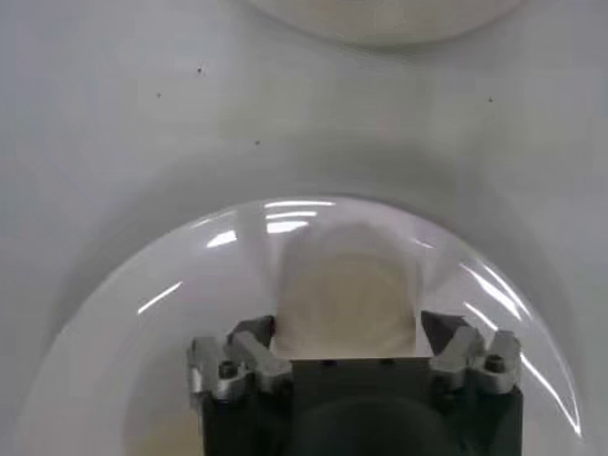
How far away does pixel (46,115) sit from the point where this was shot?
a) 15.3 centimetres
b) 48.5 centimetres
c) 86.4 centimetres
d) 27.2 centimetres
d)

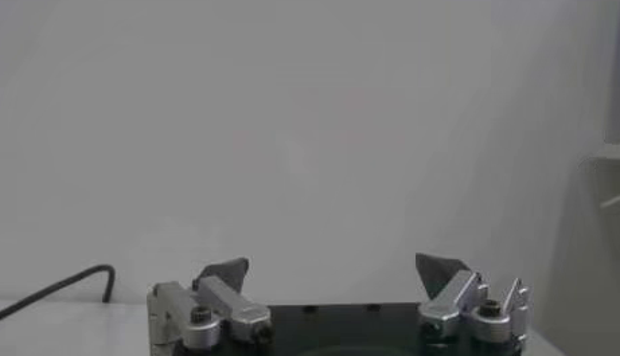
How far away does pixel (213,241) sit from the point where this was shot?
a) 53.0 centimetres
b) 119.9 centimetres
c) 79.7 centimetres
a)

